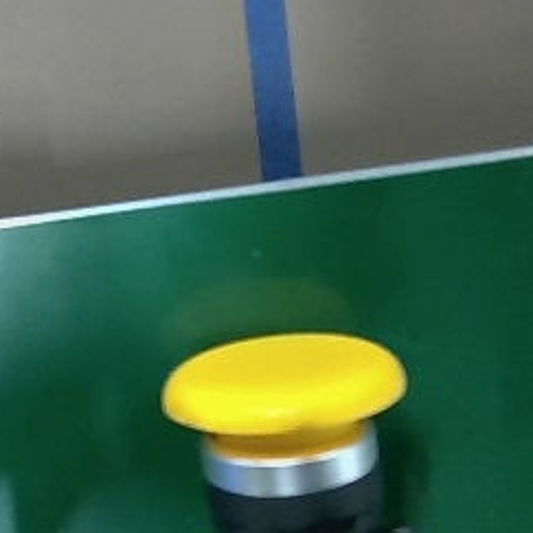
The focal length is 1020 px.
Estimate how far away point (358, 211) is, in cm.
18.6
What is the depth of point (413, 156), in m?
0.25
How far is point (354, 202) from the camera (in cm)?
18.6
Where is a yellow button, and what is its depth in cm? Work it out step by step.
Position in the image: (275, 384)
Opposite edges: (165, 384), (406, 384)
Apparent span = 406 - 165 = 241 px
True span ~ 4.3 cm
Depth = focal length * true span / apparent span = 1020 * 4.3 / 241 = 18.2 cm
